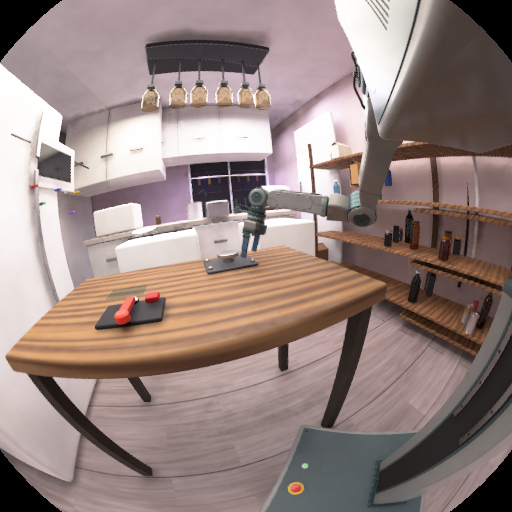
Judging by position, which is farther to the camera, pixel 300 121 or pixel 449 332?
pixel 300 121

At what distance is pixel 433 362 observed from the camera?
30.69 inches

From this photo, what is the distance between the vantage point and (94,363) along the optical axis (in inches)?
8.37

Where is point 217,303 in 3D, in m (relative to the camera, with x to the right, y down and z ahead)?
(-0.087, 0.107, 0.422)

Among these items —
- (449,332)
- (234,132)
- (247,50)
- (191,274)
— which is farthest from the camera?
(234,132)

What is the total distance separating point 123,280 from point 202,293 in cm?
38.9

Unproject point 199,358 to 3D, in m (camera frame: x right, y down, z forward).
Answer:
(-0.092, 0.167, 0.277)

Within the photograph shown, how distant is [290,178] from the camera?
337.5 centimetres

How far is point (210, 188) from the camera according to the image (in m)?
3.475

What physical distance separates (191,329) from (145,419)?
0.992 meters

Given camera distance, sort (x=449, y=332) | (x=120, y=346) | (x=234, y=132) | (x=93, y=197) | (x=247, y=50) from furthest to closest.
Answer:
(x=93, y=197)
(x=234, y=132)
(x=247, y=50)
(x=449, y=332)
(x=120, y=346)

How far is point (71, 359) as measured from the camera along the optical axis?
0.653 ft

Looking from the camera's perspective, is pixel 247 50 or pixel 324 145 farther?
pixel 324 145

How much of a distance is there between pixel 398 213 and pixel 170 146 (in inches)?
116.27

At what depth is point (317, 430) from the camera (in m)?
0.471

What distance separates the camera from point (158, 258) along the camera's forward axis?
1298mm

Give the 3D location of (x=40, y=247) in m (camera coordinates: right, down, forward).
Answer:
(-1.185, -0.047, 0.583)

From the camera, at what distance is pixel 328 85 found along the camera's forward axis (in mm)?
1789

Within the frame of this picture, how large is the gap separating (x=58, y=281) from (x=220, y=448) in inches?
52.10

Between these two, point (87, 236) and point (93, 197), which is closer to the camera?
point (87, 236)

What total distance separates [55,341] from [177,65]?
2217 mm

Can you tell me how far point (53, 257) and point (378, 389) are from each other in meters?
2.120

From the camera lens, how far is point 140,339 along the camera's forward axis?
288 mm
